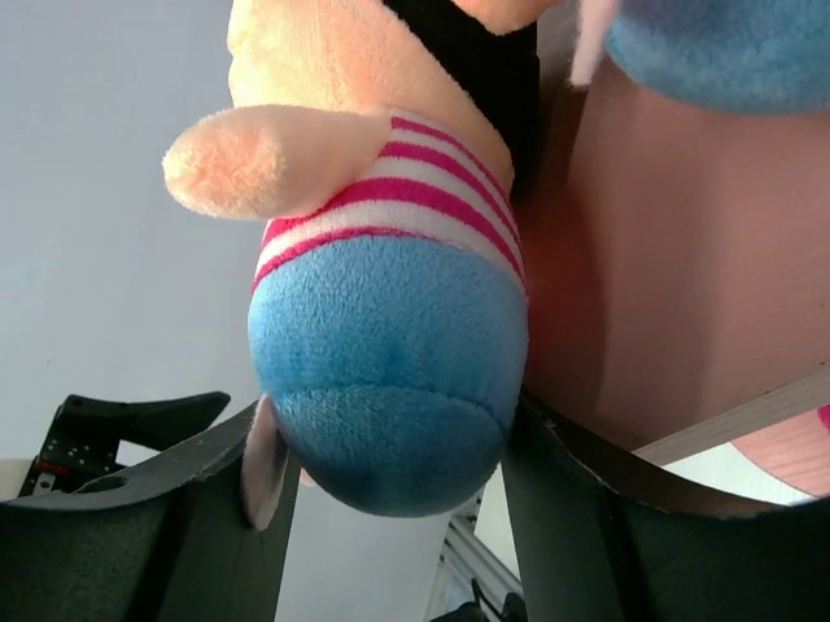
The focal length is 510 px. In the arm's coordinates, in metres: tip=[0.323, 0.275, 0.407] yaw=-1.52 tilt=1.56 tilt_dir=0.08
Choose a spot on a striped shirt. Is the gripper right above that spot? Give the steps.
Striped shirt: at (428, 191)
Going straight down, the gripper lands at: (817, 482)
Offset right in the picture ~ 0.060 m (measured in the arm's xy plane; from this camera angle, the point appears left of the landing spot)
Offset up in the picture ~ 0.008 m
Picture right, in the arm's axes = (cos(yaw), sin(yaw)) = (cos(-1.52), sin(-1.52)) = (0.051, -0.999)
Picture up, in the arm's axes = (-sin(yaw), cos(yaw)) = (0.999, 0.051)
Move = offset right * picture right + offset up * picture up = 0.060 * (0.051, -0.999) + 0.008 * (0.999, 0.051) = (0.011, -0.060) m
New position = tip + move = (0.323, 0.275) + (0.011, -0.060) = (0.334, 0.215) m
Length of the move = sqrt(0.011**2 + (-0.060)**2) = 0.061 m
Lined up (within 0.02 m)? 0.061 >= 0.02, so no
